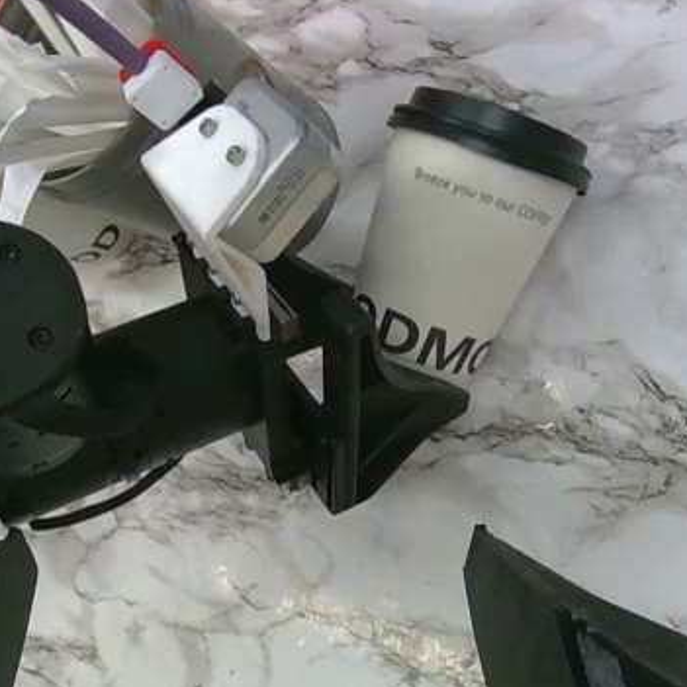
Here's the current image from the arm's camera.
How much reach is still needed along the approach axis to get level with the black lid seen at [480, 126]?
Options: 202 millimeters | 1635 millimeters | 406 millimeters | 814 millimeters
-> 202 millimeters
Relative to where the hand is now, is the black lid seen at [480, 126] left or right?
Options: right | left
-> right
